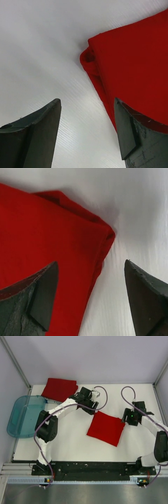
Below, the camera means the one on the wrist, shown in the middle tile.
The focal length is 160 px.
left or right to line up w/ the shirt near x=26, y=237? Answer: left
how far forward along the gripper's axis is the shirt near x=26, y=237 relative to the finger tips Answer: around 0.052 meters
